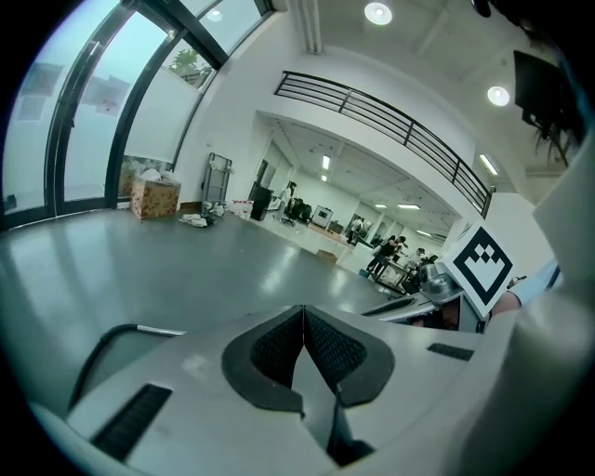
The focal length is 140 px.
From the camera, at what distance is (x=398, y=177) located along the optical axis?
9.567 feet

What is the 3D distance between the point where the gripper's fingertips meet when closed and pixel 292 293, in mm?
1407

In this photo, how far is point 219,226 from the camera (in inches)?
82.07

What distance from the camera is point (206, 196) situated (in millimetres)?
2181

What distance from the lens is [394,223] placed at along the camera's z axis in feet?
19.033

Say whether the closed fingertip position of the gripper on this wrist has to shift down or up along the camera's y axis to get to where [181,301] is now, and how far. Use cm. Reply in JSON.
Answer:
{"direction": "down", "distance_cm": 39.5}

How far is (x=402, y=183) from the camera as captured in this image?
9.994 feet

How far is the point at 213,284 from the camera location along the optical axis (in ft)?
3.368

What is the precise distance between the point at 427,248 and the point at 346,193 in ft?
15.083

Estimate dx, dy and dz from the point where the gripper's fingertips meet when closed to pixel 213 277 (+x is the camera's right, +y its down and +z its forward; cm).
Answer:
(-79.2, 31.5, 98.2)

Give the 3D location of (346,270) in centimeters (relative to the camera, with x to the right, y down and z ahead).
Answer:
(89.7, 70.5, 277.3)

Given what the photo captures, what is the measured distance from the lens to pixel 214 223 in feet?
6.617

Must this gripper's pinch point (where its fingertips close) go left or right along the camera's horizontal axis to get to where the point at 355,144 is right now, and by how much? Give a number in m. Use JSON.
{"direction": "right", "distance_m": 0.980}

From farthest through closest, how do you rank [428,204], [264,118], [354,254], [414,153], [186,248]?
[354,254]
[428,204]
[264,118]
[414,153]
[186,248]

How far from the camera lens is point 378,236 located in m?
6.169

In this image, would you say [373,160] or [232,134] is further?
[373,160]

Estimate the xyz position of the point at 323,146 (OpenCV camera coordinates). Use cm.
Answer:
(58.9, -246.3, 347.0)

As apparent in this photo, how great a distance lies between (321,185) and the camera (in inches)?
235.50

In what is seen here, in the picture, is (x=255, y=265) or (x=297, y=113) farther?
(x=297, y=113)

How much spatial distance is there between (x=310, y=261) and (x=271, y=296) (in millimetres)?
1271

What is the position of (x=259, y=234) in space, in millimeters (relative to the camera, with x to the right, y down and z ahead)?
(-785, -20, 2523)

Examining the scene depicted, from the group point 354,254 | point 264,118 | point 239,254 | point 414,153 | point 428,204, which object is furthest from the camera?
point 354,254

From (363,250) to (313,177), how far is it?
373.4 cm

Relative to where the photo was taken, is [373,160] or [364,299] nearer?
[364,299]

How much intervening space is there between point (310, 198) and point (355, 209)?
208.9 centimetres

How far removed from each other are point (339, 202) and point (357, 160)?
280.9cm

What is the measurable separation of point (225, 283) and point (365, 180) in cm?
476.5
